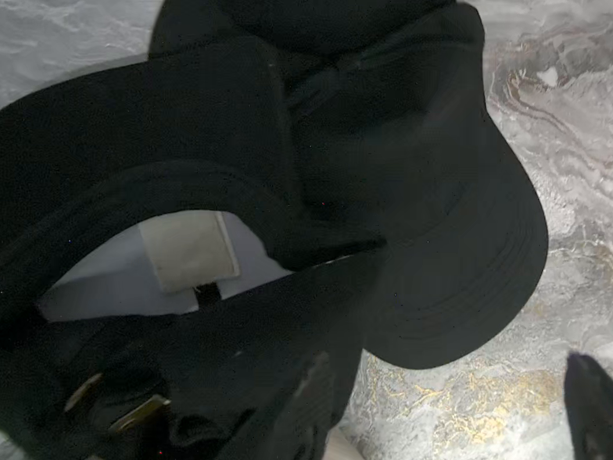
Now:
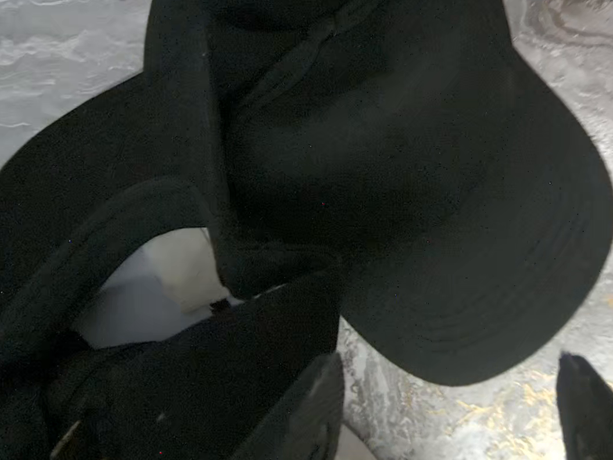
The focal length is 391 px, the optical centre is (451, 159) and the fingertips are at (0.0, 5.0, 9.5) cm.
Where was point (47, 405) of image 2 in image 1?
[50, 362]
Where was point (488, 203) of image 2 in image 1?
[460, 223]
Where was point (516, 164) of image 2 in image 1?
[482, 197]
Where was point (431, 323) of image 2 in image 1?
[407, 315]
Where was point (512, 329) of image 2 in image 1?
[469, 326]
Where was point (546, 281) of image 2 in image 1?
[496, 289]
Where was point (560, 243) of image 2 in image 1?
[509, 261]
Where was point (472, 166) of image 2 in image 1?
[453, 192]
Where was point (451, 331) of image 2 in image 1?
[422, 323]
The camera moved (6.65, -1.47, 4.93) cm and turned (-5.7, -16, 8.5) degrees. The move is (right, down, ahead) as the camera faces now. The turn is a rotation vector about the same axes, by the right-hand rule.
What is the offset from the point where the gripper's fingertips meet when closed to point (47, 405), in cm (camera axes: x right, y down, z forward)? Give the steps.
Same point in image 1: (50, 362)
Lens distortion: small
Corrected for the turn = (50, 362) rotated by (5.7, 16, -8.5) degrees = (261, 320)
Disparity in x = 261 - 47 = 214 px
Pixels from centre = 261 - 451 = -190 px
Depth = (focal length * move right - pixels from centre * move ahead) / disparity = (391 * 6.65 - (-190) * 4.93) / 214 = (2600.15 - (-936.7)) / 214 = 3536.85 / 214 = 16.5 cm
Right of the camera: about -17.1 cm
Down from the camera: about 9.8 cm
From the fingertips = (right, down, depth) - fingertips = (-17.1, 9.8, 16.5) - (0.0, 5.0, 9.5) = (-17.1, 4.8, 7.0) cm
Would the fingertips close on that exact spot? no
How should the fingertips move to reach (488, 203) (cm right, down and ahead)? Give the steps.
Same point in image 1: (460, 223)
Lens distortion: small
Corrected for the turn = (460, 223) rotated by (5.7, 16, -8.5) degrees = (579, 175)
Disparity in x = 579 - 488 = 91 px
Pixels from centre = 579 - 451 = 128 px
Depth = (focal length * move right - pixels from centre * move ahead) / disparity = (391 * 6.65 - 128 * 4.93) / 91 = (2600.15 - 631.04) / 91 = 1969.11 / 91 = 21.6 cm
Right of the camera: about 2.1 cm
Down from the camera: about 2.2 cm
From the fingertips = (right, down, depth) - fingertips = (2.1, 2.2, 21.6) - (0.0, 5.0, 9.5) = (2.1, -2.8, 12.1) cm
Would the fingertips close on that exact spot? no
